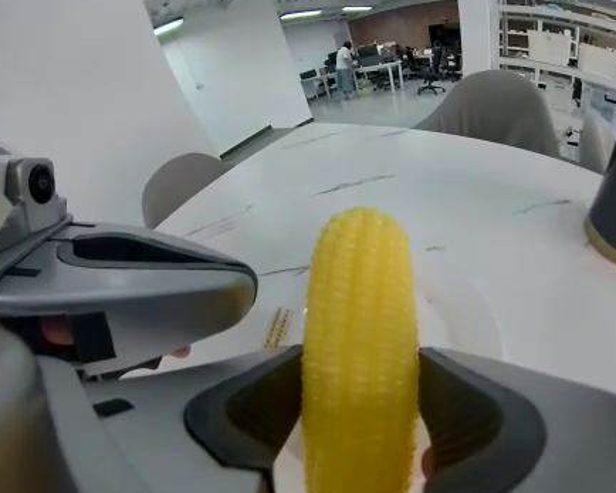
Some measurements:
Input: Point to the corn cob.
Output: 356,372
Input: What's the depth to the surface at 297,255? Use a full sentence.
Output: The estimated depth of the surface at 297,255 from the camera is 0.207m.
